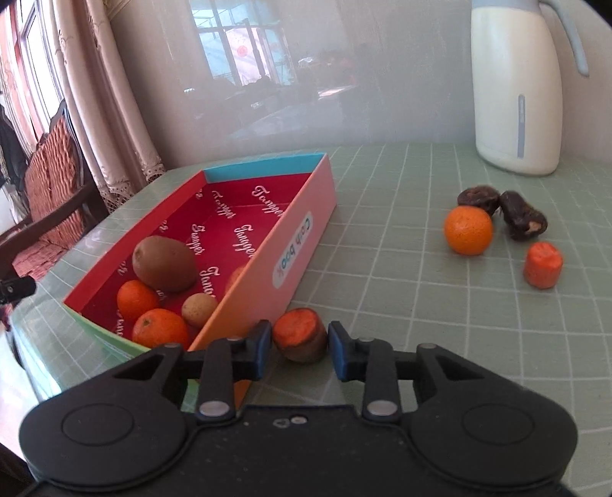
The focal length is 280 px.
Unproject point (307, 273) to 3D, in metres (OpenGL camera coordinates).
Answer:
(0.006, -0.011, -0.223)

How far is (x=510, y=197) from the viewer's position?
180 mm

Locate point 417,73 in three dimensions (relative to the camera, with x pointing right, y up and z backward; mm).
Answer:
(181, 285, -342)

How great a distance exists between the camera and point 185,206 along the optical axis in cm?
30.7

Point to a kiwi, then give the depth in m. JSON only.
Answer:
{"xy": [165, 264], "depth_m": 0.206}

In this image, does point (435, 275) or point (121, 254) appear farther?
point (121, 254)

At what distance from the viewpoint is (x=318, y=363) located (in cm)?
15.7

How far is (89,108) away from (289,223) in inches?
27.45

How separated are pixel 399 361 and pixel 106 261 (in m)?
0.247

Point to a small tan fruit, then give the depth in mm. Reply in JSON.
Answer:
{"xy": [199, 310], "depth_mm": 183}

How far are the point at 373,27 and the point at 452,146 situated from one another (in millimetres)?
224

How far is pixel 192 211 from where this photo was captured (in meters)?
0.317

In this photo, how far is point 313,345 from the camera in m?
0.129

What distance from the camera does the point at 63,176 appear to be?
71.1cm

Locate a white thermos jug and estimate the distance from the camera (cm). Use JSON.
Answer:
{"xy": [515, 84], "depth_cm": 20.0}

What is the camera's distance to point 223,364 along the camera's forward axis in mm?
76

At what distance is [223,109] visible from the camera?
0.529 meters

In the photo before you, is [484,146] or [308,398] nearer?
[308,398]

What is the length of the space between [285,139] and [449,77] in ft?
1.064

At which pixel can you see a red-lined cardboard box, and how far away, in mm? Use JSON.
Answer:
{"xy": [295, 245], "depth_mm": 202}

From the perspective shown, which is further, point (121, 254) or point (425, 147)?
point (425, 147)
